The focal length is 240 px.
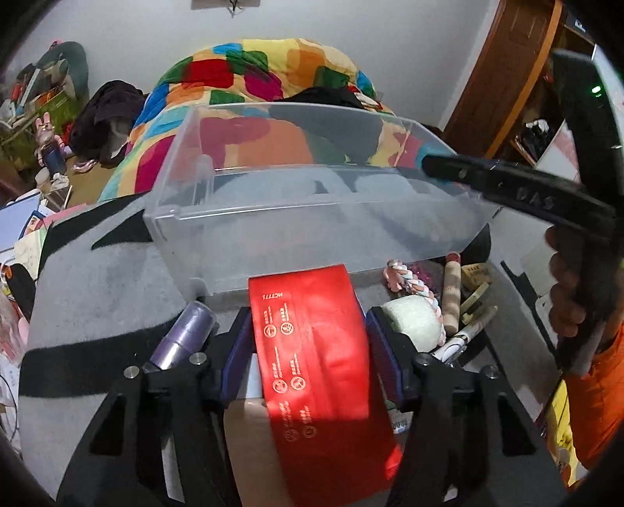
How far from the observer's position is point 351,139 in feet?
0.819

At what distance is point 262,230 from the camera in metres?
0.110

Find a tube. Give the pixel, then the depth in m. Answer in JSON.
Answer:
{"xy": [452, 296], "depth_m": 0.158}

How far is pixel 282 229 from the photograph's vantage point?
4.50 inches

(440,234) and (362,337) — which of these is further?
(440,234)

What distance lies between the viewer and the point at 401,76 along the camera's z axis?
59.09 inches

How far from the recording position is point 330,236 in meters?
0.129

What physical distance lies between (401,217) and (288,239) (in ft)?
0.221

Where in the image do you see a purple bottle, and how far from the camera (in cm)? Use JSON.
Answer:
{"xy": [183, 335], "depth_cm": 10.8}

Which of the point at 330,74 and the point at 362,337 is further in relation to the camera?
the point at 330,74

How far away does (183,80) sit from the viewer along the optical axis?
48.3 centimetres

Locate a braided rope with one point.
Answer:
[406, 281]

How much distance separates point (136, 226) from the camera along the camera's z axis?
0.525ft

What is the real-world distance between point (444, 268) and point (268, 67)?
0.780 m

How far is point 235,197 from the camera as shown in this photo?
208 millimetres

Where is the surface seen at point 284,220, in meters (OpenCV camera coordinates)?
(-0.013, -0.014, 0.109)

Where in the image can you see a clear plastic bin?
(312, 218)

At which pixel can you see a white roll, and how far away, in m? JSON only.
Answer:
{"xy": [413, 320], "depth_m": 0.116}

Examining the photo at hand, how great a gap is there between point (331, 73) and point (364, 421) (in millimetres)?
917

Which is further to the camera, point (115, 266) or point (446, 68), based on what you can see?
point (446, 68)

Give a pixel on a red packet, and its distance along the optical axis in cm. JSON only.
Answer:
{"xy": [316, 359], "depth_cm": 9.9}

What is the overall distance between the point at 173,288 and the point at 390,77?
213.1 cm

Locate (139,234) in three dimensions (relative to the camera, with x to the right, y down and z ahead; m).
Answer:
(-0.139, -0.014, 0.157)
